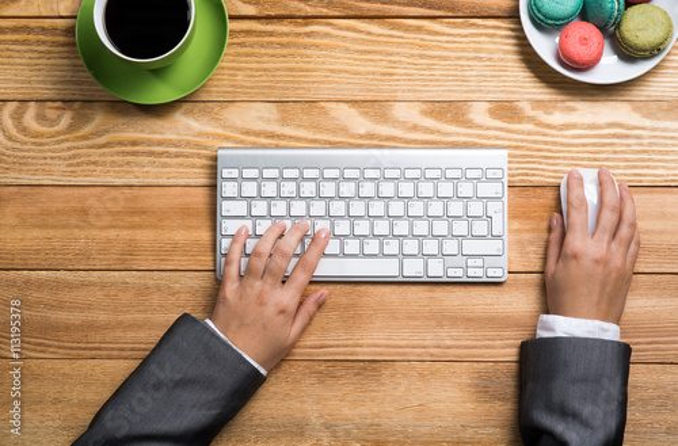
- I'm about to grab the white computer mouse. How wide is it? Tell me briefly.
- The white computer mouse: about 2.2 in.
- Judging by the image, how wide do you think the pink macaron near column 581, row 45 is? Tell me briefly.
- About 1.7 in.
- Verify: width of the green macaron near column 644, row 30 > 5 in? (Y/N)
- N.
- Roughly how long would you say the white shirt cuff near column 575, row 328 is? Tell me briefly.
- Around 3.1 in, longest side.
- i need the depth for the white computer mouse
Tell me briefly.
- About 32.4 in from the camera.
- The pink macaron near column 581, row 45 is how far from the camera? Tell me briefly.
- About 31.4 in from the camera.
